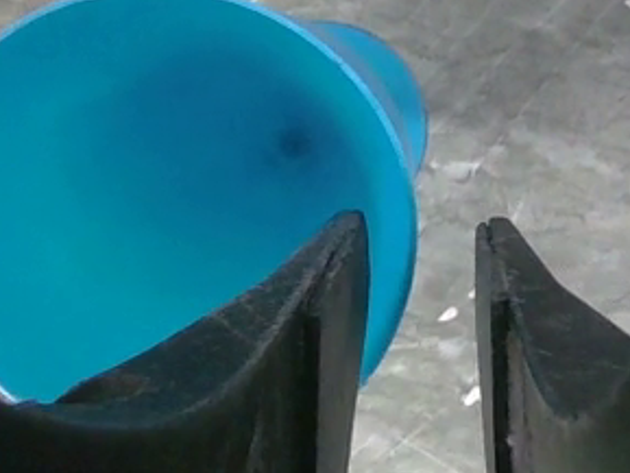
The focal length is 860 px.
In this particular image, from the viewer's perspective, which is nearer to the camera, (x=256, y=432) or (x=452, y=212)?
(x=256, y=432)

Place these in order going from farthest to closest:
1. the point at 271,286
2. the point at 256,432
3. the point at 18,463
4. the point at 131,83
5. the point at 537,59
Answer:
the point at 537,59
the point at 131,83
the point at 271,286
the point at 256,432
the point at 18,463

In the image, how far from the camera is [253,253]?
9.22 inches

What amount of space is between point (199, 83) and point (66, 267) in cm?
5.4

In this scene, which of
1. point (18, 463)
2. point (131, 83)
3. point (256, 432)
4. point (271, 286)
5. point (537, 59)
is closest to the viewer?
point (18, 463)

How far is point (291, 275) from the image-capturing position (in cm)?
11.3

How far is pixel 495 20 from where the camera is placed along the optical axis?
0.289m

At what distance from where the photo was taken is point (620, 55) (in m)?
0.284

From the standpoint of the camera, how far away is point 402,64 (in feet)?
0.969

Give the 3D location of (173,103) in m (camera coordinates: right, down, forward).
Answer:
(-0.033, -0.032, 0.209)

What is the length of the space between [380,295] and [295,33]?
49 mm

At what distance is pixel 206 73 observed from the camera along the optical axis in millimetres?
207

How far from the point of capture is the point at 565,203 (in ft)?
0.978

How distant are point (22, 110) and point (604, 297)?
214 mm

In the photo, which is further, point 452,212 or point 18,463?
point 452,212

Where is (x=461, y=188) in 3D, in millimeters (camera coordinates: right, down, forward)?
(52, -17, 303)

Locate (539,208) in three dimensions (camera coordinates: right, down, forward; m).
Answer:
(0.080, -0.010, 0.300)

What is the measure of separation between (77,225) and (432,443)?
0.181 m

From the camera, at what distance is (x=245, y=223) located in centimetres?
24.0

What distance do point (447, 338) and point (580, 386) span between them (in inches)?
9.65

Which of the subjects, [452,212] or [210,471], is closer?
[210,471]

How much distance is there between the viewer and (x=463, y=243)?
30.7 cm

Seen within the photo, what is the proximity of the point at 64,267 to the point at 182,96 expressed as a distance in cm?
5.1
